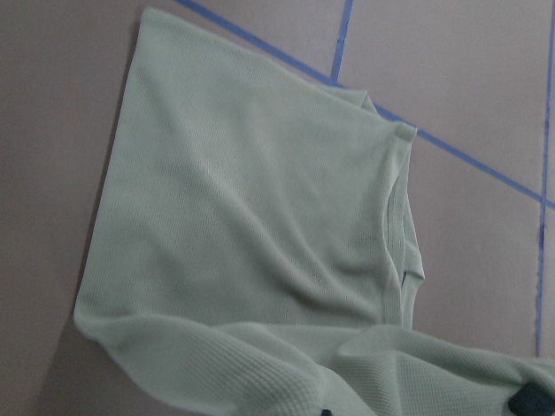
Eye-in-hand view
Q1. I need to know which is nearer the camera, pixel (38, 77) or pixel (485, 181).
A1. Pixel (38, 77)

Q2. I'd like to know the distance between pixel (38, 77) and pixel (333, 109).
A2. Around 28.3 cm

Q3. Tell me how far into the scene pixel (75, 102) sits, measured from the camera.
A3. Around 34.3 cm

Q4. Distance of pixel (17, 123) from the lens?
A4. Around 32.1 cm

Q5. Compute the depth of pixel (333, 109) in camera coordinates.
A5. Around 45.6 cm

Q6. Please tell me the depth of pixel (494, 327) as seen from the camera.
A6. Around 53.0 cm

